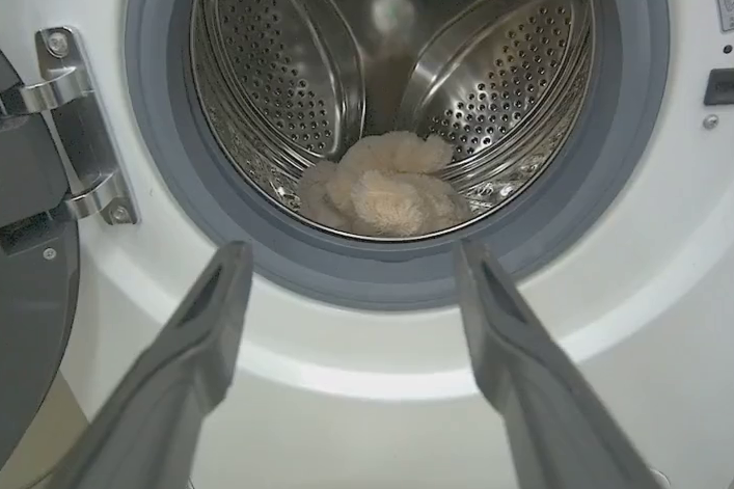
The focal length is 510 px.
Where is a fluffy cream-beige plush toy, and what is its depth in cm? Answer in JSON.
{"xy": [374, 195], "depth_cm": 48.2}
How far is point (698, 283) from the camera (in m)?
0.348
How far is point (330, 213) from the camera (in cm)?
49.5
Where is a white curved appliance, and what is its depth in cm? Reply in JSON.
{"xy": [674, 278], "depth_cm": 35.8}
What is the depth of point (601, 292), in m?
0.382
